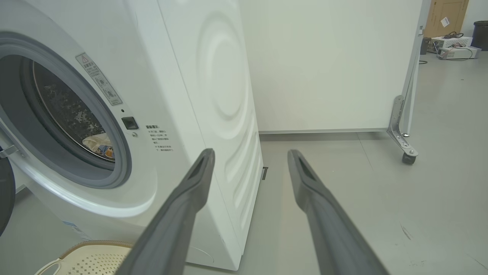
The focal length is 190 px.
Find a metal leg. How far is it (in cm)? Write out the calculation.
Pixel: (394, 131)
Endpoints: (393, 105), (407, 162)
Size in pixels = sqrt((407 - 393)^2 + (162 - 105)^2) = 59 px
True size: about 23.2 cm
Distance from the camera = focal length * true size / size in pixels = 190 * 23.2 / 59 = 74.7 cm
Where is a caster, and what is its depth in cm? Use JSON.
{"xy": [407, 159], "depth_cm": 68.7}
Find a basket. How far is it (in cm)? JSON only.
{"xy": [93, 258], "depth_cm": 48.1}
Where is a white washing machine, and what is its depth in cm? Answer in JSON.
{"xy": [126, 93], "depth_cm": 23.7}
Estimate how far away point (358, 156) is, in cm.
78.8
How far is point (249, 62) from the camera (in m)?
0.76
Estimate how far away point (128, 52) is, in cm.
21.0
